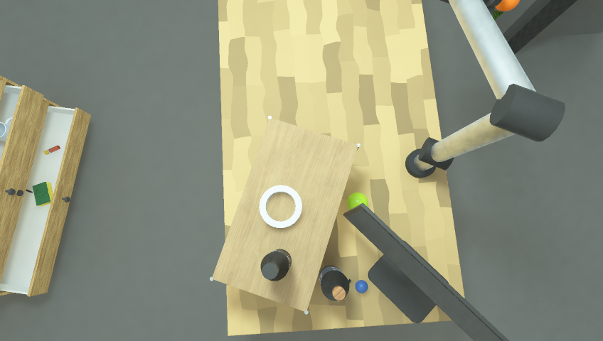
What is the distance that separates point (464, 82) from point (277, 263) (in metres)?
1.678

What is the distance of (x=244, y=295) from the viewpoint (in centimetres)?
111.0

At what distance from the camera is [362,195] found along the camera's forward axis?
110.9cm

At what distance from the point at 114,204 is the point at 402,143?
1490 millimetres

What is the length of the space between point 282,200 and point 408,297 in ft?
1.754

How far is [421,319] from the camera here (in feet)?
3.539

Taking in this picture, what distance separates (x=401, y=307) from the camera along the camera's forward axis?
42.74 inches

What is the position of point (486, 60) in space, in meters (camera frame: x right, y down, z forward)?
(0.340, -0.204, 0.642)

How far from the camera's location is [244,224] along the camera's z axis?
0.893 metres

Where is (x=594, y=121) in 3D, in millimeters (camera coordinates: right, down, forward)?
(1561, -263, 1851)

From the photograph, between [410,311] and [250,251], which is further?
[410,311]

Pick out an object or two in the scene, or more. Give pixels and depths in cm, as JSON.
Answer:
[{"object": "bottle", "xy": [333, 283], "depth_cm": 88.6}, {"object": "monitor", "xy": [420, 275], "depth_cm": 79.3}, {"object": "ball", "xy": [361, 286], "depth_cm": 107.1}]

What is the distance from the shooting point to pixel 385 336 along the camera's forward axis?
5.520ft

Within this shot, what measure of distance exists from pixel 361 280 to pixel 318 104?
23.73 inches

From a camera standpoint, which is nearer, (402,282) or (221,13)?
(402,282)

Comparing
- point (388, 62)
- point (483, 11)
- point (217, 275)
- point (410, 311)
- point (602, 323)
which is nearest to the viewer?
point (483, 11)

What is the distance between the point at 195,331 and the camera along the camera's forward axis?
5.587ft

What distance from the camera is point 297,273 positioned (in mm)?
869
